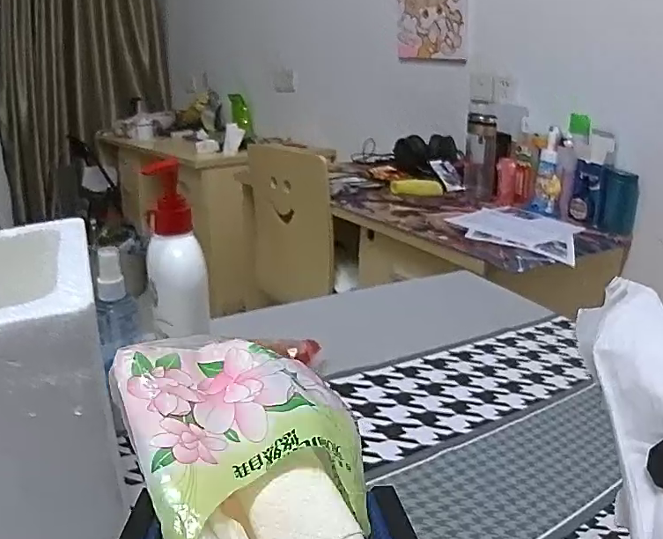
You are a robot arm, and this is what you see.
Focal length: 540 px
From the lens, the spot at pixel x=64, y=308 is about 21.3 centimeters away.
The vector from the spot at pixel x=72, y=25 to the spot at pixel x=626, y=349 has a length of 388.5 centimeters.
Seen from the camera, the spot at pixel x=72, y=25 lies at a depth of 314.6 centimeters.
